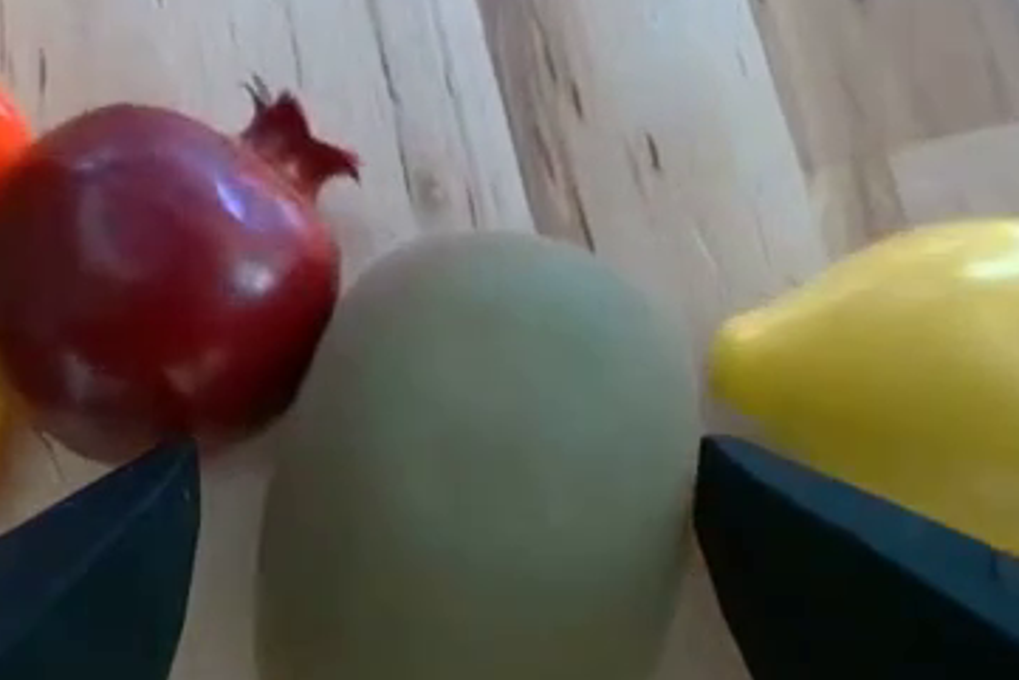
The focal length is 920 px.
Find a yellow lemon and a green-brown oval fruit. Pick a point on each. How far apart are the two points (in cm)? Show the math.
Yellow lemon: at (983, 382), depth ~ 10.9 cm
Green-brown oval fruit: at (475, 509), depth ~ 9.9 cm
Difference across the image ~ 6.3 cm
Depth difference = 10.9 - 9.9 = 1.0 cm
Total distance = sqrt(difference across the image**2 + depth difference**2) = sqrt(6.3**2 + 1.0**2) = 6.4 cm
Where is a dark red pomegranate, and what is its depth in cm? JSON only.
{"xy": [151, 269], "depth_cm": 10.8}
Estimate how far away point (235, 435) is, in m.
0.118
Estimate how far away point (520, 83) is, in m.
0.152
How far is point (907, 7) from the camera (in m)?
0.153
